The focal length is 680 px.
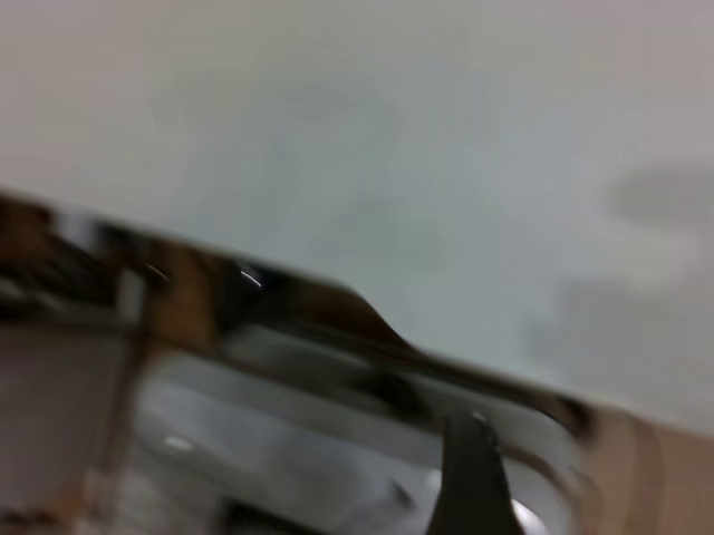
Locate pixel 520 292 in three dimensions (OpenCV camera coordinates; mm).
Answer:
(89, 10, 360)

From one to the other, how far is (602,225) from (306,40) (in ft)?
0.610

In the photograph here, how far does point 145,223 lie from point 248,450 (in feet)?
0.548

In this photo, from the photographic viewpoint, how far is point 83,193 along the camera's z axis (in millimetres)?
436

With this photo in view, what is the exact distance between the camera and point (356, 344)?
0.456 m

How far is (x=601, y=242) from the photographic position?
1.126 ft

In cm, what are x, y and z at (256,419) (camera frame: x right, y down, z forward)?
(-6.4, 9.8, 45.7)

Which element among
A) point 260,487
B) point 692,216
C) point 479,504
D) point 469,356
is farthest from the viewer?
point 260,487

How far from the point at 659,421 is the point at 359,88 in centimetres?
23.4

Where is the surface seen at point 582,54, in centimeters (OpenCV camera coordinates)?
(11.2, -10.6, 33.1)

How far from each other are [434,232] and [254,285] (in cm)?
13.5

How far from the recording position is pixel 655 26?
12.55 inches

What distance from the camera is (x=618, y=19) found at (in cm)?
32.3

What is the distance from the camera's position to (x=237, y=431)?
0.464m

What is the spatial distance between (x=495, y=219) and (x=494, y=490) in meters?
0.274

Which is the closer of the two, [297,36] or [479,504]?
[479,504]

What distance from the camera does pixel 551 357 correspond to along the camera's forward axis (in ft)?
1.184

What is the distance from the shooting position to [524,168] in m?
0.349

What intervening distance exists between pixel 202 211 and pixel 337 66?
11.9 centimetres

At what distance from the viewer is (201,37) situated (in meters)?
0.394

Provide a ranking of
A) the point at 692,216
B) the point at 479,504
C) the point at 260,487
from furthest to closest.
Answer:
the point at 260,487, the point at 692,216, the point at 479,504

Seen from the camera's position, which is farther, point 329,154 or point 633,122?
point 329,154
